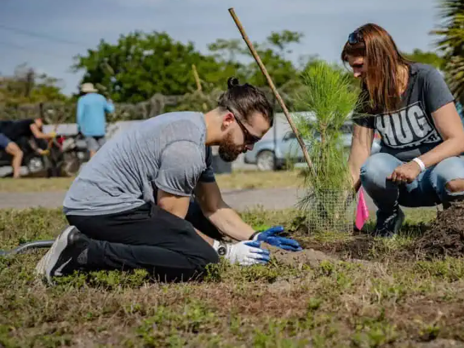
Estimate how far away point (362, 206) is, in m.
5.359
